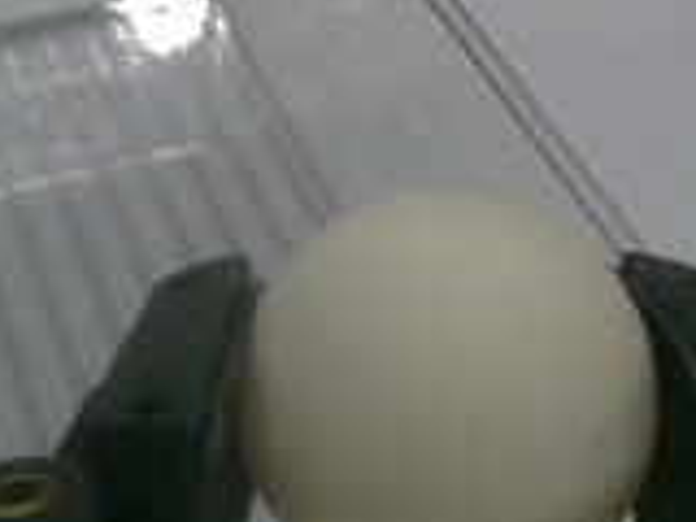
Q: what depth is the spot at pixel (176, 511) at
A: 7.2 centimetres.
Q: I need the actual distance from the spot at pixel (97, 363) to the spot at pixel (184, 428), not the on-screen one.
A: 12.9 centimetres.
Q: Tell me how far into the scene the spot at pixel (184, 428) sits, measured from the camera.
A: 6.6 centimetres.
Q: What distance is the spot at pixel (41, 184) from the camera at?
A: 21.4 centimetres.
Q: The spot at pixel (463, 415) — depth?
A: 7.1 centimetres.
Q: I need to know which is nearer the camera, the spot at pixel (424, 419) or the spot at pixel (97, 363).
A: The spot at pixel (424, 419).
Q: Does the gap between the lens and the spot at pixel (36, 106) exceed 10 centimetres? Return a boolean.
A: True
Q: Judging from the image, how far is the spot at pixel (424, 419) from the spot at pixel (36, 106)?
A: 18.3 centimetres.
